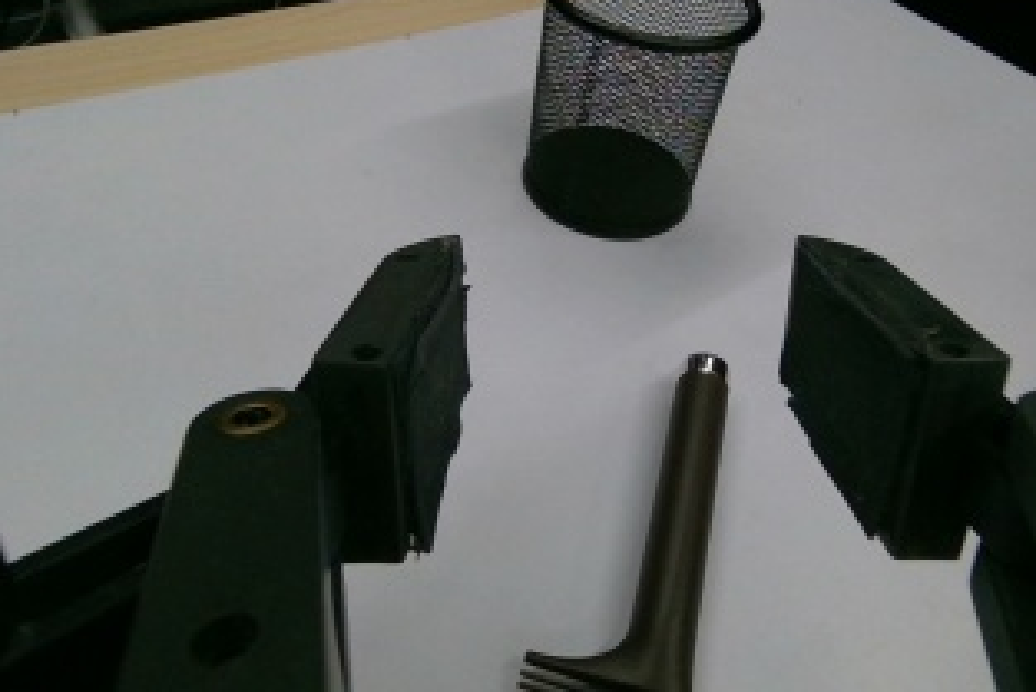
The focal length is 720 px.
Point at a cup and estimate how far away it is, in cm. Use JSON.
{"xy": [640, 87], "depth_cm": 27.6}
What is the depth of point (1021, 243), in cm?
37.7
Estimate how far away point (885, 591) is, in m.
0.229
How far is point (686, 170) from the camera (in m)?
0.320
